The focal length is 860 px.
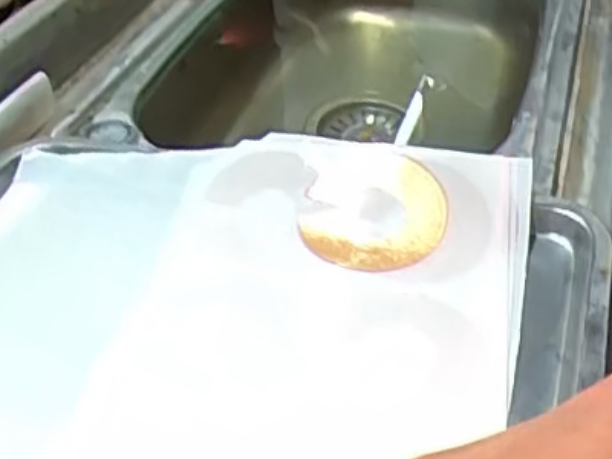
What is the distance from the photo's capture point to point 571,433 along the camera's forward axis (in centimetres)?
22.6

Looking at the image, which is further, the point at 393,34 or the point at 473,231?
the point at 393,34

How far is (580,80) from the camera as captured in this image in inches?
24.98

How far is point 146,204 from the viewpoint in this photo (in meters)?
0.530

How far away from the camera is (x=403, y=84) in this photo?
90.8cm

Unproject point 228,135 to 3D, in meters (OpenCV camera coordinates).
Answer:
(-0.101, -0.123, 1.129)

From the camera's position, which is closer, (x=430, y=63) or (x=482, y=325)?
(x=482, y=325)

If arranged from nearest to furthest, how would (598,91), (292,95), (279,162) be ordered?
1. (279,162)
2. (598,91)
3. (292,95)

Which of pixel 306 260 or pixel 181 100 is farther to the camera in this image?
pixel 181 100

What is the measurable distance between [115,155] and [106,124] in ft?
0.246

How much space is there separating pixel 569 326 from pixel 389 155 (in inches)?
6.10

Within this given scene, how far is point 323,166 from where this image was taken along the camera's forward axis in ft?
1.735

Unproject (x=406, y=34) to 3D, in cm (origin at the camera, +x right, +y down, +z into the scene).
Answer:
(9.7, -18.9, 83.4)

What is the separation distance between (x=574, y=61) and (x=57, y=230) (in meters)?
0.396

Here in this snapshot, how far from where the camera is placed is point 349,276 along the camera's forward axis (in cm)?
47.3

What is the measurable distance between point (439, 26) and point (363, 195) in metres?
0.349

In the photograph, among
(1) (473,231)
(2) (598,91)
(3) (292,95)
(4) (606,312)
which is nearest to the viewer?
(4) (606,312)

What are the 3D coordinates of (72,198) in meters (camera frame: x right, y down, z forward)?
(-0.147, -0.020, 0.546)

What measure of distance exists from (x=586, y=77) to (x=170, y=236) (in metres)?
0.330

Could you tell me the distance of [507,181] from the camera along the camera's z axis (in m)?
0.493

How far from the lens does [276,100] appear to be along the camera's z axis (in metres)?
1.068

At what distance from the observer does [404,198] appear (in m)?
0.500

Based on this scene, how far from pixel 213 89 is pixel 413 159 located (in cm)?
60.9
